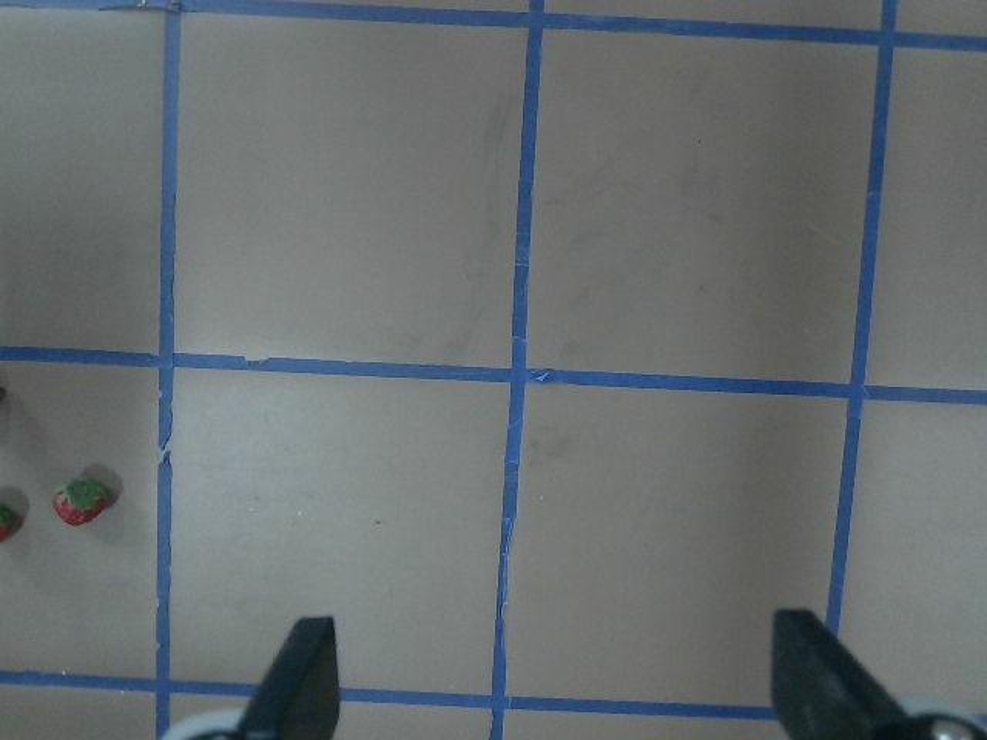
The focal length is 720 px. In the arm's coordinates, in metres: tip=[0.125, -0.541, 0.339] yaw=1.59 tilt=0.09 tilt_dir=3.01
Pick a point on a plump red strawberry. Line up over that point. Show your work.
Plump red strawberry: pixel (80, 500)
Going straight down, the gripper lands at: (512, 446)
Error right in the picture ≈ -0.291 m
Error up in the picture ≈ -0.027 m
Picture right, in the arm's axes = (cos(yaw), sin(yaw)) = (cos(1.59), sin(1.59)) = (-0.019, 1.000)
Picture up, in the arm's axes = (-sin(yaw), cos(yaw)) = (-1.000, -0.019)
Move = error right × picture right + error up × picture up = -0.291 × (-0.019, 1.000) + (-0.027) × (-1.000, -0.019) = (0.033, -0.290) m
Goal = tip + move = (0.125, -0.541) + (0.033, -0.290) = (0.158, -0.831) m
Distance to move = √(0.033² + (-0.290)²) = 0.292 m
Lined up before the move (within 0.02 m)? 0.292 ≥ 0.02, so no
